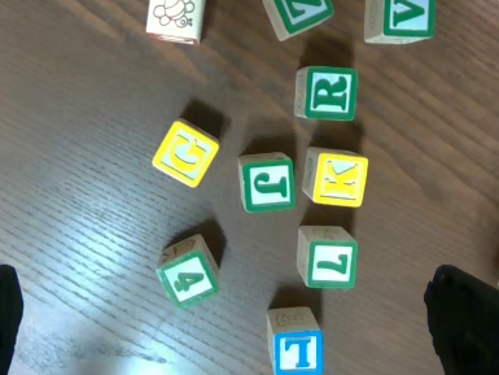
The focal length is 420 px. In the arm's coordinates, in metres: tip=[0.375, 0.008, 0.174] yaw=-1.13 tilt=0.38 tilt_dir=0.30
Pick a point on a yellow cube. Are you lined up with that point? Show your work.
Yellow cube: pixel (187, 149)
Going straight down, the gripper lands at: (204, 178)
Error right in the picture ≈ -0.010 m
Error up in the picture ≈ 0.017 m
Picture right, in the arm's axes = (cos(yaw), sin(yaw)) = (cos(-1.13), sin(-1.13)) = (0.427, -0.904)
Picture up, in the arm's axes = (-sin(yaw), cos(yaw)) = (0.904, 0.427)
Move = error right * picture right + error up * picture up = -0.010 * (0.427, -0.904) + 0.017 * (0.904, 0.427) = (0.011, 0.016) m
New position = tip + move = (0.375, 0.008) + (0.011, 0.016) = (0.386, 0.024) m
Length of the move = sqrt(0.011^2 + 0.016^2) = 0.019 m
Lined up (within 0.02 m)? 0.019 < 0.02, so yes
